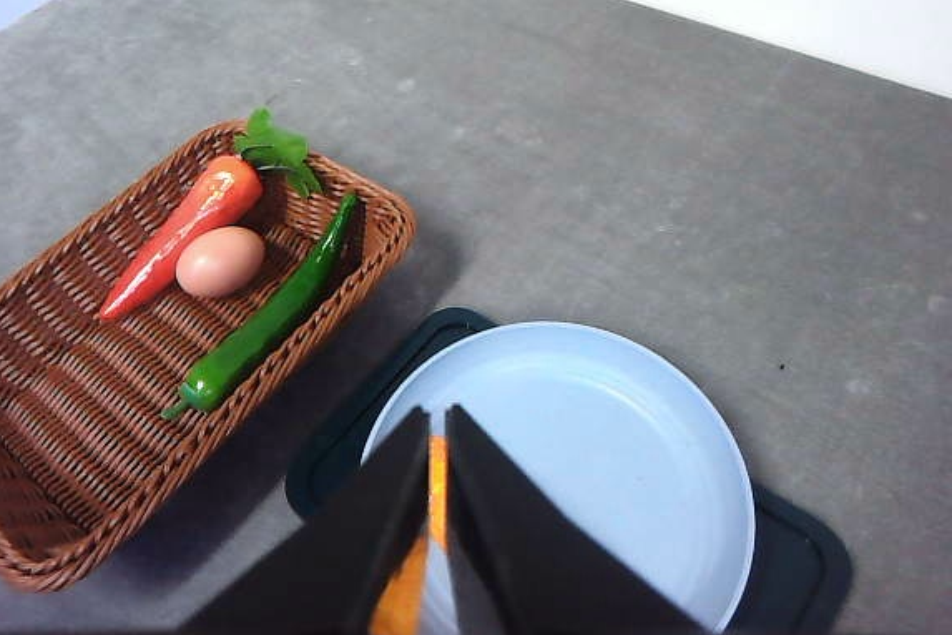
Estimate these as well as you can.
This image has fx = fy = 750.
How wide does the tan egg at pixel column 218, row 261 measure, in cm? It's about 5.7 centimetres across.
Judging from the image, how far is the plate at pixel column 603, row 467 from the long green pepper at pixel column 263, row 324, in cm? My estimate is 21.5 centimetres.
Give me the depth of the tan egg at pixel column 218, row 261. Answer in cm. Depth: 48.6 centimetres.
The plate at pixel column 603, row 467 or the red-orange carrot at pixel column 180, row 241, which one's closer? The plate sits closer.
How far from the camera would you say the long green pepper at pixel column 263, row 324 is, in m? I'd say 0.456 metres.
